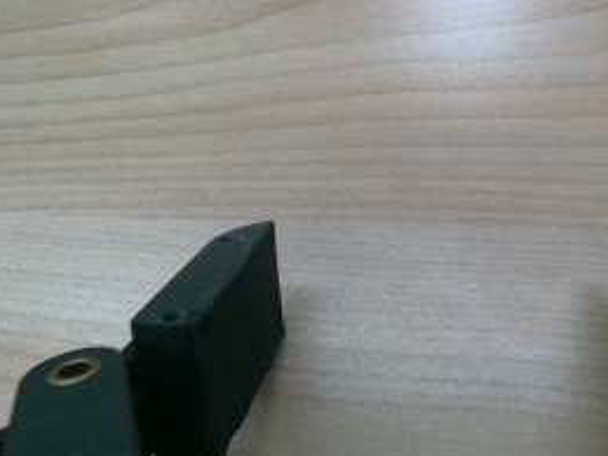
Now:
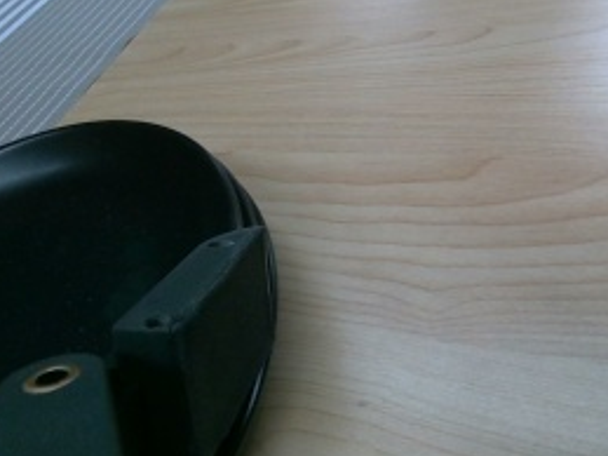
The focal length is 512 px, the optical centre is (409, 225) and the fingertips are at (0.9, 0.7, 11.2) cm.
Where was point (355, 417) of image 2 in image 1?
out of view
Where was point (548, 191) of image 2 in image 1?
[86, 17]
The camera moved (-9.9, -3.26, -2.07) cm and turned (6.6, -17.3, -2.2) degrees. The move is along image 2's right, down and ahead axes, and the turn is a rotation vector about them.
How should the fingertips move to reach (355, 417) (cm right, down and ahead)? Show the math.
Same point in image 1: out of view, so can't triangulate
Depth ~ 16.5 cm
Right of the camera = (x - centre x) * depth / focal length = (355 - 409) * 16.5 / 512 = -1.7 cm
Down from the camera = (y - centre y) * depth / focal length = (417 - 225) * 16.5 / 512 = 6.2 cm
From the fingertips = (right, down, depth) - fingertips = (-1.7, 6.2, 16.5) - (0.9, 0.7, 11.2) = (-2.6, 5.5, 5.3) cm
Between the fingers? no
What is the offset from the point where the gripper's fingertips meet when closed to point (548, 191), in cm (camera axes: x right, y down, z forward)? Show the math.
Same point in image 1: (86, 17)
Lens distortion: small
Corrected for the turn = (86, 17) rotated by (-6.6, 17.3, 2.2) degrees = (285, 96)
Parallax in x = 285 - 548 = -263 px
Pixels from centre = 285 - 409 = -124 px
Depth = (focal length * move right - pixels from centre * move ahead) / parallax = (512 * (-9.9) - (-124) * (-2.07)) / (-263) = (-5068.8 - 256.68) / (-263) = -5325.48 / (-263) = 20.2 cm
Right of the camera = (x - centre x) * depth / focal length = (548 - 409) * 20.2 / 512 = 5.5 cm
Down from the camera = (y - centre y) * depth / focal length = (191 - 225) * 20.2 / 512 = -1.3 cm
From the fingertips = (right, down, depth) - fingertips = (5.5, -1.3, 20.2) - (0.9, 0.7, 11.2) = (4.6, -2.0, 9.0) cm
Between the fingers? no
